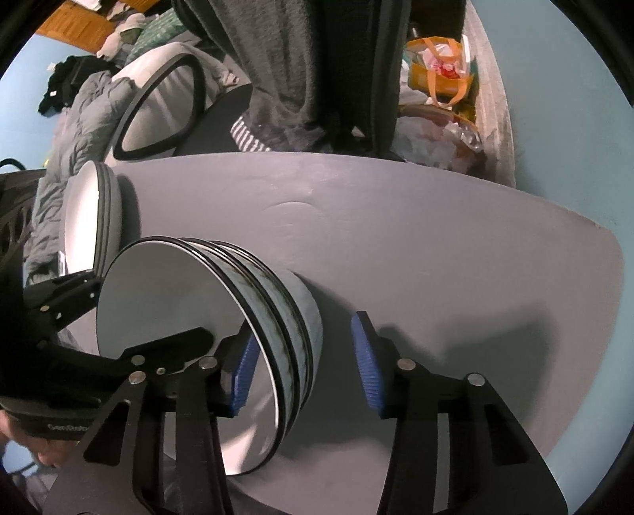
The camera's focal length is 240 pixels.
range to the spot at 264,53 (cm):
23.3
camera depth of the spot at 353,426 (cm):
14.9
the spot at 247,248 distance from lens (cm):
17.1
depth of the spot at 323,336 (cm):
15.4
less depth (the spot at 268,258 vs the spot at 112,183):
spot at 268,258
depth reading for the spot at 421,63 (cm):
45.0
